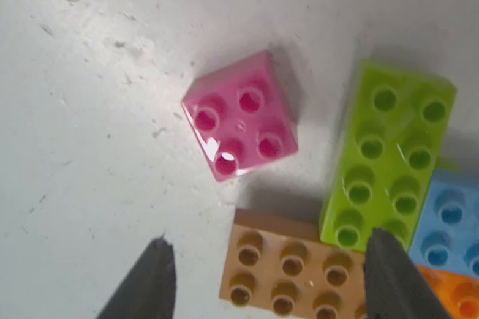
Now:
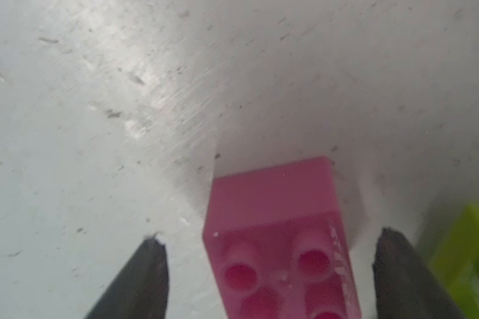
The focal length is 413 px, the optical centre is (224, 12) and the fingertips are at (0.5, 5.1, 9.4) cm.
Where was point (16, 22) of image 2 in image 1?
out of view
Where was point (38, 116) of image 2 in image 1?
[72, 55]
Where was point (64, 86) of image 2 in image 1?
[86, 30]
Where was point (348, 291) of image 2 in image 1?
[284, 131]
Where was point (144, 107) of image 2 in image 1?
[138, 36]
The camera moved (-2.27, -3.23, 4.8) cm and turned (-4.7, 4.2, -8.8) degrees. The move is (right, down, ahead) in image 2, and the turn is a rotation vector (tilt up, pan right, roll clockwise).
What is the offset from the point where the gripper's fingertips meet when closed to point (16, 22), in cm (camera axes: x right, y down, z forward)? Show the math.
Same point in image 1: out of view, so can't triangulate
Estimated depth ≈ 9.9 cm
Right of the camera = (x − centre x) × depth ÷ focal length = (16 − 224) × 9.9 ÷ 413 = -5.0 cm
Down from the camera = (y − centre y) × depth ÷ focal length = (22 − 12) × 9.9 ÷ 413 = 0.2 cm
From the fingertips = (right, down, depth) − fingertips = (-5.0, 0.2, 9.9) − (0.5, 5.1, 9.4) = (-5.5, -4.9, 0.5) cm
Between the fingers? no
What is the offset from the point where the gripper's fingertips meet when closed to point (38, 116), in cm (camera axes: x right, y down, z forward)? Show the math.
Same point in image 1: (72, 55)
Lens distortion: small
Without the rotation = (72, 55) rotated by (4.7, -4.2, 8.8) degrees = (35, -5)
Parallax in y = -5 − 116 = -121 px
Pixels from centre = -5 − 12 = -17 px
Depth = (focal length × move down − pixels from centre × move ahead) ÷ parallax = (413 × (-3.23) − (-17) × 4.8) ÷ (-121) = (-1333.99 − (-81.6)) ÷ (-121) = -1252.39 ÷ (-121) = 10.4 cm
Right of the camera ≈ -4.7 cm
Down from the camera ≈ 2.4 cm
From the fingertips = (right, down, depth) − fingertips = (-4.7, 2.4, 10.4) − (0.5, 5.1, 9.4) = (-5.2, -2.7, 1.0) cm
Between the fingers? no
